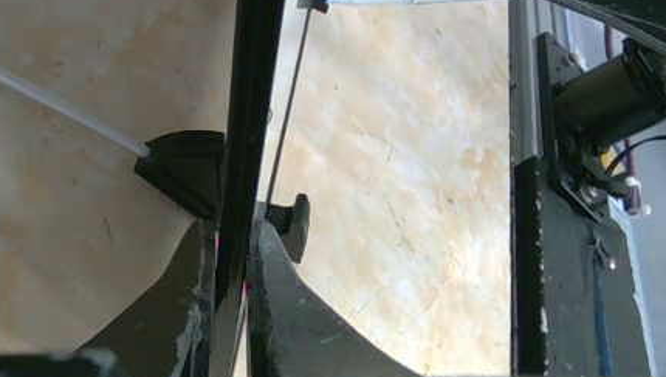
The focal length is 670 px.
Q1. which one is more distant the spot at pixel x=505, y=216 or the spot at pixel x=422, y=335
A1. The spot at pixel x=505, y=216.

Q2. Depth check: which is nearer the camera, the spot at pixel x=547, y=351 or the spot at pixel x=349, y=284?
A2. The spot at pixel x=349, y=284.

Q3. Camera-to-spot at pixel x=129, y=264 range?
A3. 23 cm.

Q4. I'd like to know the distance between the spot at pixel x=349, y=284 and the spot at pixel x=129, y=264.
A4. 11 cm.

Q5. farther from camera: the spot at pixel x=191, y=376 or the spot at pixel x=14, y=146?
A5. The spot at pixel x=14, y=146.

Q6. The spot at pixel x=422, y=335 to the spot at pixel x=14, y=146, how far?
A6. 21 cm.

